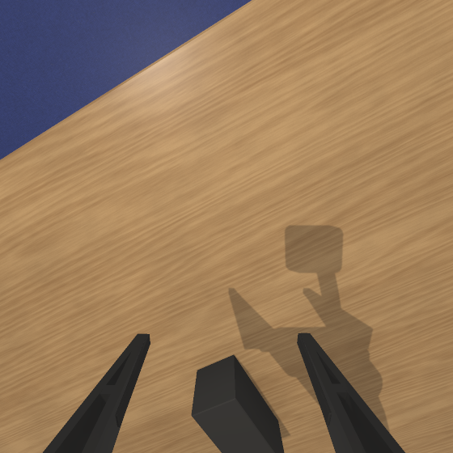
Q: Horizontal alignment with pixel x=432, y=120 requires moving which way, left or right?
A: Right
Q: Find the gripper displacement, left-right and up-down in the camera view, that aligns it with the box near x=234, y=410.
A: Right 0.9 centimetres, down 14.6 centimetres
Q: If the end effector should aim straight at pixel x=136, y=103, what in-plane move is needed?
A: Left 6.6 centimetres, up 10.6 centimetres
